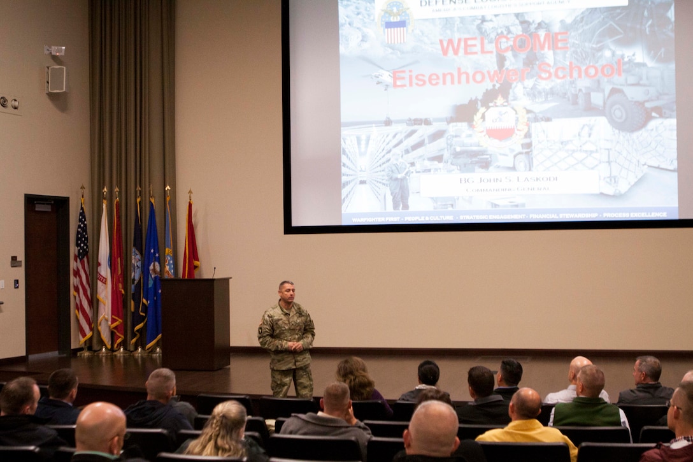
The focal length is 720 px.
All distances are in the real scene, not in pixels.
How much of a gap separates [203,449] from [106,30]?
8469 mm

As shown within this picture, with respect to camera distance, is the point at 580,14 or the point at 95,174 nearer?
the point at 580,14

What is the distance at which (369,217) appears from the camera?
29.2 feet

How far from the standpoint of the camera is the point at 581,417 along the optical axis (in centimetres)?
373

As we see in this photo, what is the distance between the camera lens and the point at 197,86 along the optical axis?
9.77 m

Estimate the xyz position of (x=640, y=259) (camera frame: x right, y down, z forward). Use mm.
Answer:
(3384, 330, 8250)

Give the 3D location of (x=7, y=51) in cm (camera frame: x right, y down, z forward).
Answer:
(-414, -220, 877)

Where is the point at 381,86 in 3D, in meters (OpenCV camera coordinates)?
(0.44, -1.79, 8.87)

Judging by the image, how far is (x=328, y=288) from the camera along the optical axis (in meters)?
9.21

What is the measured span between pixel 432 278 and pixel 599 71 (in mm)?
3105

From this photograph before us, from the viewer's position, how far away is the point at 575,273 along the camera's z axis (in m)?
8.43

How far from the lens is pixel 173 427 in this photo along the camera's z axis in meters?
3.61

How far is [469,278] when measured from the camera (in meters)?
8.76

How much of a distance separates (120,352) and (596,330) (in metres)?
6.04

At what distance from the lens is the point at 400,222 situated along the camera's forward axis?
8797 mm

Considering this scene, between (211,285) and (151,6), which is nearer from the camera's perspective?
(211,285)

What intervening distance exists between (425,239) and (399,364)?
5.19ft

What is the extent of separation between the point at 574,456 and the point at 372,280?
586 cm

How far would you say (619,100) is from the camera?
818cm

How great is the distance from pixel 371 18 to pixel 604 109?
3008 millimetres

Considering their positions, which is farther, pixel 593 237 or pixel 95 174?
pixel 95 174
